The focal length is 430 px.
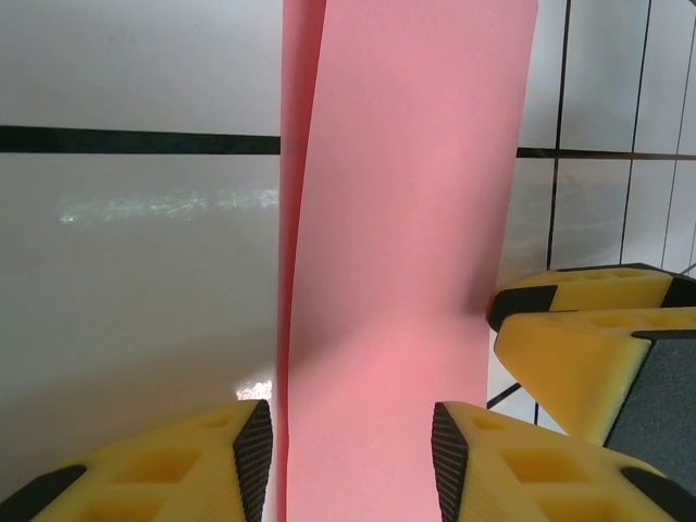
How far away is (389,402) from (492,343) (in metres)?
0.060

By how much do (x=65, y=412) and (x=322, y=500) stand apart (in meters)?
0.073

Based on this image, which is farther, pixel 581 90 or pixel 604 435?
pixel 581 90

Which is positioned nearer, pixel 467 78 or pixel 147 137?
pixel 147 137

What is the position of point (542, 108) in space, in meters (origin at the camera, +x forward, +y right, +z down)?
(0.167, 0.077, -0.061)

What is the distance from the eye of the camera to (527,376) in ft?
0.416

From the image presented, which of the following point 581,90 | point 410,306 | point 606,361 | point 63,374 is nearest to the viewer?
point 63,374

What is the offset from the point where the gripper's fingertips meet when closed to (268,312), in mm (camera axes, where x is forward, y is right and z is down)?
(4, -19, -23)

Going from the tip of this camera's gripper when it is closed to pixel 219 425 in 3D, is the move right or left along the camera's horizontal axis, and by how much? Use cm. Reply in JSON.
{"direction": "left", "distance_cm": 2.5}

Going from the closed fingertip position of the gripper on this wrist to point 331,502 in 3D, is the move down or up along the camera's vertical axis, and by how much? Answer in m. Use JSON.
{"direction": "down", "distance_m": 0.033}

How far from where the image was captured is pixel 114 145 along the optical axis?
73 mm

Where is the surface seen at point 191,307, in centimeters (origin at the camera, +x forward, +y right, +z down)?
(8.6, -3.1, 0.9)

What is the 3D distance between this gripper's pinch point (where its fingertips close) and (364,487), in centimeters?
4.9

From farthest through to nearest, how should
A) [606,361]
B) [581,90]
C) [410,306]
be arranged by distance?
1. [581,90]
2. [410,306]
3. [606,361]

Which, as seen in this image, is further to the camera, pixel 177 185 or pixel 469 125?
pixel 469 125

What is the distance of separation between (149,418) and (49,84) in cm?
6.1

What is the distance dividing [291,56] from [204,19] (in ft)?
0.064

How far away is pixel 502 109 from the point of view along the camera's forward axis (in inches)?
5.88

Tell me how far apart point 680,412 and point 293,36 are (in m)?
0.128

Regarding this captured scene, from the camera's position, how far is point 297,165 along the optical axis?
9.7 centimetres

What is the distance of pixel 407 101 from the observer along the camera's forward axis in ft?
0.385

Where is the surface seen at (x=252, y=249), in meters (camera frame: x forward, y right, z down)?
(0.093, -0.020, -0.003)

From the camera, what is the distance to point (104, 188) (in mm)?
73

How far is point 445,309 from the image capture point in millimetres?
144

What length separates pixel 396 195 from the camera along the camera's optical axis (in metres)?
0.120

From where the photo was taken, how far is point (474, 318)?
0.157m

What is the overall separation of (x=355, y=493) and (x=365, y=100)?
0.363ft
